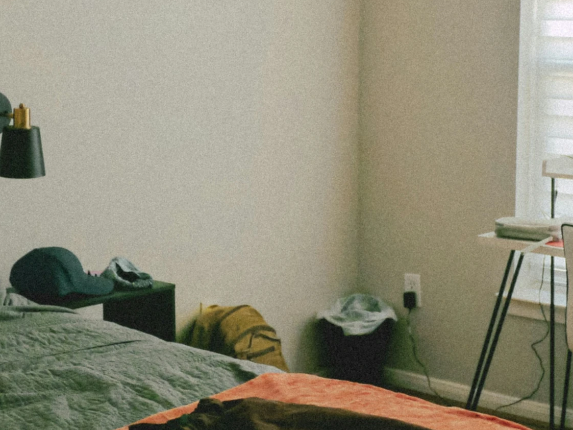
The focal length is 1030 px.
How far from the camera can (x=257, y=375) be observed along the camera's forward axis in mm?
2041

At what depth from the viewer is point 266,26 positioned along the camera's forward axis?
12.2ft

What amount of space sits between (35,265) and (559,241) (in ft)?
4.96

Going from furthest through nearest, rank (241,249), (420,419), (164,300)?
(241,249), (164,300), (420,419)

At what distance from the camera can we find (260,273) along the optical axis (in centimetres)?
384

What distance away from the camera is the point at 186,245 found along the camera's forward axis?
3564 mm

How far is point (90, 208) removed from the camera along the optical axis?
10.7 feet

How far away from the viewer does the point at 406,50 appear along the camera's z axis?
155 inches

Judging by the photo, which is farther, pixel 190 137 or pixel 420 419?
pixel 190 137

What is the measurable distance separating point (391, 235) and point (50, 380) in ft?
7.60

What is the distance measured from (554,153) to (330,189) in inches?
36.3

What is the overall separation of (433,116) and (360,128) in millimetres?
371

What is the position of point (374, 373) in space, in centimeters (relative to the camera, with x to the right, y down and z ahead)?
(34, 62, 401)

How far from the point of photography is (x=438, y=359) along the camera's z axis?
13.2ft

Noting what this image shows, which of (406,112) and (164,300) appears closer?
(164,300)

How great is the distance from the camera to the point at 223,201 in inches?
145

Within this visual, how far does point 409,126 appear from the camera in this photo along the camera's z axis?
397 centimetres

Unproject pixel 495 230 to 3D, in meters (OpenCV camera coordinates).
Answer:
(0.71, 0.05, 3.48)

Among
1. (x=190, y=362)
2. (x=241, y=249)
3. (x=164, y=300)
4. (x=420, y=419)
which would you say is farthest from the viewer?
(x=241, y=249)

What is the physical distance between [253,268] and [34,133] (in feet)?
4.02

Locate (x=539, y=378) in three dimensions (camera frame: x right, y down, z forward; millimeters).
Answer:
(925, 599, 3718)

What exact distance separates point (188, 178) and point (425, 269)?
1.05 m

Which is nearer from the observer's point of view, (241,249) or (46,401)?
(46,401)
